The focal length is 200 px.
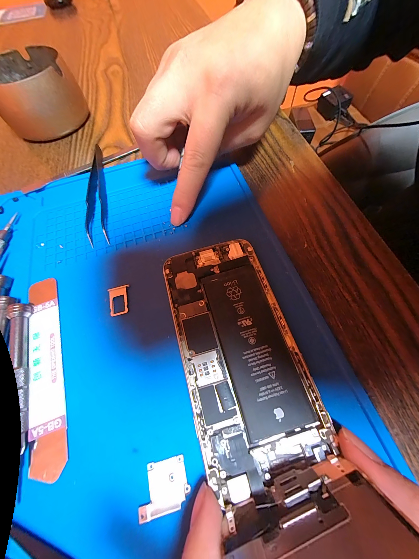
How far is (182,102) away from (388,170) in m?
0.528

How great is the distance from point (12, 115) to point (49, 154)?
4.5cm

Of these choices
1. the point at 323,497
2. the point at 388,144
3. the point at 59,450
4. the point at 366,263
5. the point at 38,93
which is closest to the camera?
the point at 323,497

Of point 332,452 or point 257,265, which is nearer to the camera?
point 332,452

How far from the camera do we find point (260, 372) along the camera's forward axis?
112mm

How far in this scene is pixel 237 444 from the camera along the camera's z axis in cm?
10.0

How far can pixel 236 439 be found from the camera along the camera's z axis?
0.102m

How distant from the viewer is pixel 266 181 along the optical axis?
183mm

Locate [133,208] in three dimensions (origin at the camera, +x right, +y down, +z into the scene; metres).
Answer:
(-0.067, -0.062, 0.177)

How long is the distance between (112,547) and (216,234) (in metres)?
0.178

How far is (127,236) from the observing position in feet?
0.539

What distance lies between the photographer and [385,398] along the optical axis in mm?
110

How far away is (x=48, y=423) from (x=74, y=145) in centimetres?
26.0

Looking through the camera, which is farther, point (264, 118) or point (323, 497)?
point (264, 118)

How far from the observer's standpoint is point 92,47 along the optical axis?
1.100 ft

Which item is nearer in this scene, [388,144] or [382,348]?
[382,348]

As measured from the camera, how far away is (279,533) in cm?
7.3

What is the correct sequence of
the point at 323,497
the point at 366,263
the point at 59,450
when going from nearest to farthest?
the point at 323,497 → the point at 59,450 → the point at 366,263

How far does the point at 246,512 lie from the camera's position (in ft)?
0.277

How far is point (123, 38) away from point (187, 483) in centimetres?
58.5

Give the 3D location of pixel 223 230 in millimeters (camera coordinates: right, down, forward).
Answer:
(11, -39, 160)

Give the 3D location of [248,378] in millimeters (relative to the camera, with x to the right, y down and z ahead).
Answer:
(22, 55, 112)

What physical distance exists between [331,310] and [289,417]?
0.069m
